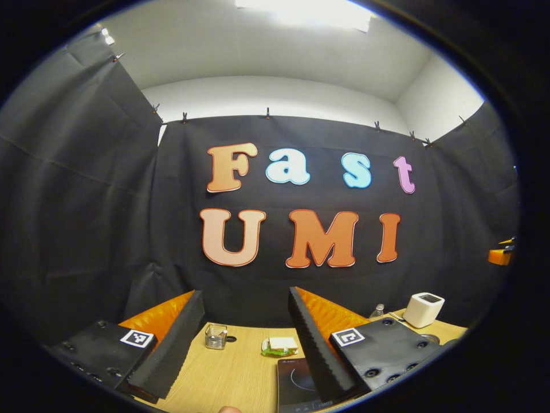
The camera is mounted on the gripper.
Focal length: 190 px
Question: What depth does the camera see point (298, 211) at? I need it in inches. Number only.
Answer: 36.1

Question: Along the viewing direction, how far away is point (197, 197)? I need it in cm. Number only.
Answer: 93.8

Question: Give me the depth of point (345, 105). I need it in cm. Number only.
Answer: 249.0

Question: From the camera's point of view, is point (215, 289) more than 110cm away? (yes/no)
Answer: no

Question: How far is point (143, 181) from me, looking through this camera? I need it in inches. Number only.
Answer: 30.5

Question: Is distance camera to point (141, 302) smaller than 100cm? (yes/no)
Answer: yes

